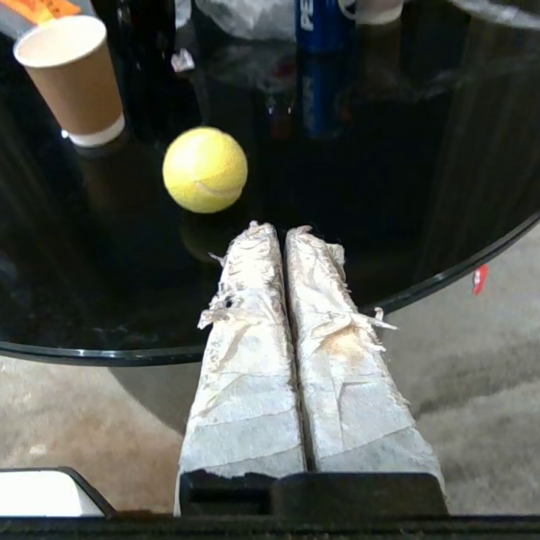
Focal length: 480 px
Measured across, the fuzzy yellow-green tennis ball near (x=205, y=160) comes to 6.4 cm.
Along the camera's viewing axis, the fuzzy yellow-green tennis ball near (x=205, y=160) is 35.3 cm out.
